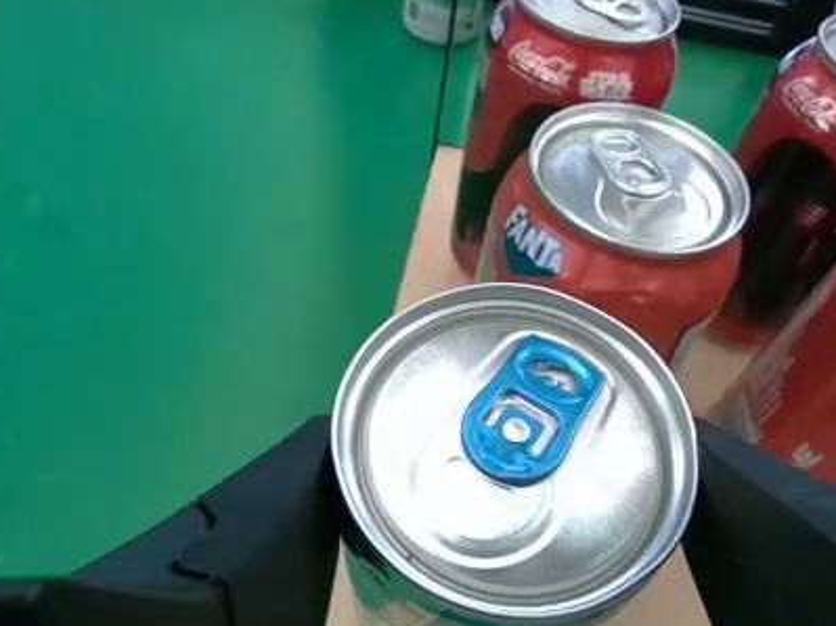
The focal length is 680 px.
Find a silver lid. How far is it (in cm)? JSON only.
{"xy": [535, 547], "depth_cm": 9.1}
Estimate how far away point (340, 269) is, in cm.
35.9
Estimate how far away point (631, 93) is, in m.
0.214
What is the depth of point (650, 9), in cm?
22.3
